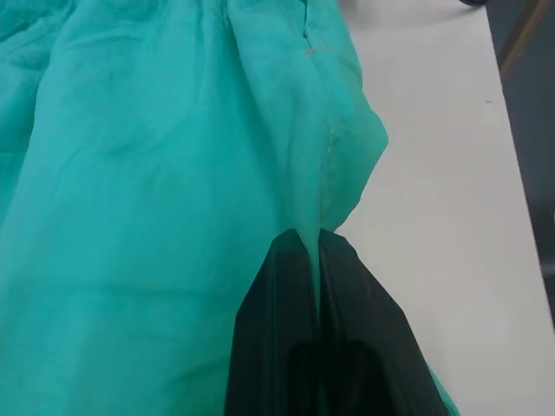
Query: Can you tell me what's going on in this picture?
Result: A dark two-fingered gripper is pinching a fold of teal fabric that is spread over a white surface.
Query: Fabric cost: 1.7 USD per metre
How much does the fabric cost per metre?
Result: 1.7 USD
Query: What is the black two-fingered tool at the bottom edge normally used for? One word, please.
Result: Gripping
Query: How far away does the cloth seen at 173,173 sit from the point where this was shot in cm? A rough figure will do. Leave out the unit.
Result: 14
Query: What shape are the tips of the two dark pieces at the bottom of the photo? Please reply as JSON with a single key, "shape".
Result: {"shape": "tapered"}
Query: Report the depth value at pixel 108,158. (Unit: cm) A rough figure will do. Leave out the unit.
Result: 14
